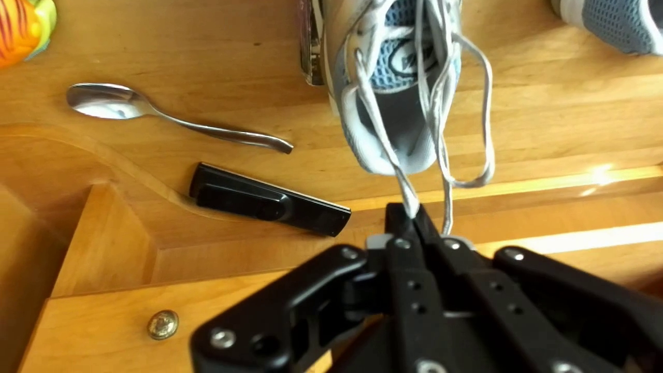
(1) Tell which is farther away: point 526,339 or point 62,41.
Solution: point 62,41
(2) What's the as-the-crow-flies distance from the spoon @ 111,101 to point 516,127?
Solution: 42.2 cm
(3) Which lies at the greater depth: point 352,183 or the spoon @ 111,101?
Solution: point 352,183
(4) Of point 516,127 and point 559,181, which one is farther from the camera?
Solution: point 559,181
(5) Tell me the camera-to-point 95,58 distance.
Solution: 32.0 cm
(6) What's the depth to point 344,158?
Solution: 44.8 cm
